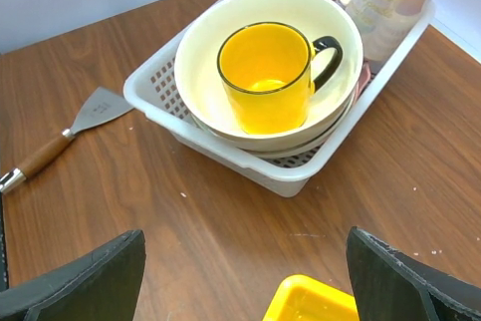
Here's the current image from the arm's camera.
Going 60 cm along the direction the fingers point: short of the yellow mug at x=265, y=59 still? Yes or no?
No
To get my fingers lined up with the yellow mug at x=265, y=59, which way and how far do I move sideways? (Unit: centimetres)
1.9 cm right
